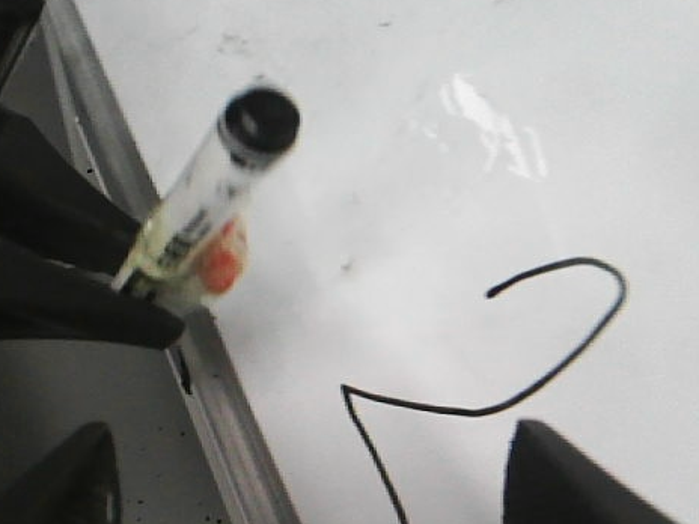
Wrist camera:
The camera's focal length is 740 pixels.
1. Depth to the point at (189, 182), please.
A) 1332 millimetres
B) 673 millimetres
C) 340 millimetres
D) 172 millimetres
D) 172 millimetres
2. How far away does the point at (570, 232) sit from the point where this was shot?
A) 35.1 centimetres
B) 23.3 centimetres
B) 23.3 centimetres
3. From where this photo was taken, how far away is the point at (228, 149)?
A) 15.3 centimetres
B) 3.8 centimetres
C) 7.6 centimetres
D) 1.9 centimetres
A) 15.3 centimetres
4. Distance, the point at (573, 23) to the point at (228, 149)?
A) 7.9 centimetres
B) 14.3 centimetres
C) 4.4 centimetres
B) 14.3 centimetres
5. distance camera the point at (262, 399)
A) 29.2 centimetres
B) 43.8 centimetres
A) 29.2 centimetres
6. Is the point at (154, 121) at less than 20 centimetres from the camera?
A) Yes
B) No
B) No
